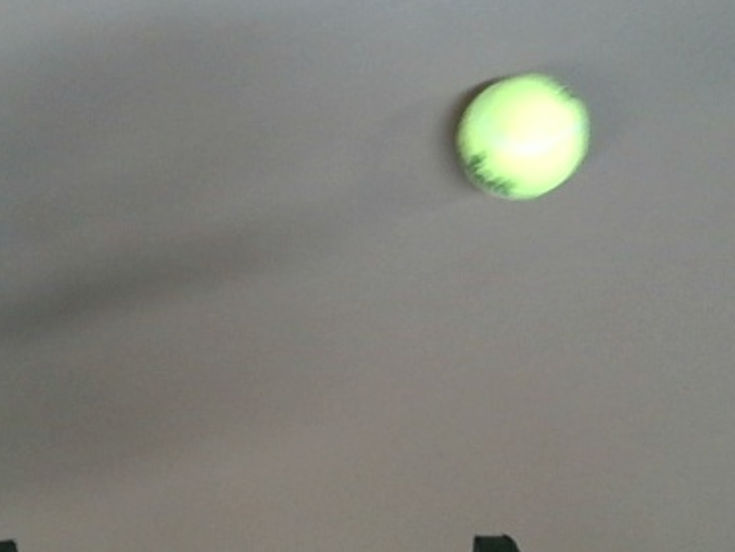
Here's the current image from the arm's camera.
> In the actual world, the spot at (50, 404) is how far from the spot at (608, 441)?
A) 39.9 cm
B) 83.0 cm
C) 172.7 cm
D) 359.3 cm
A
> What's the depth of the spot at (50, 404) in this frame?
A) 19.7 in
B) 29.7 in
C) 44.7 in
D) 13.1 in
A
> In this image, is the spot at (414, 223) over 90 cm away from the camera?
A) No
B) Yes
A
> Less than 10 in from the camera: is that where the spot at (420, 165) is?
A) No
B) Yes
A
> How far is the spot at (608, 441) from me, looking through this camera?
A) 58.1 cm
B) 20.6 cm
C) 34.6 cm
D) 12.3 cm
A
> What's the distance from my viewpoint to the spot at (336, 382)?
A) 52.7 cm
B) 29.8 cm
A
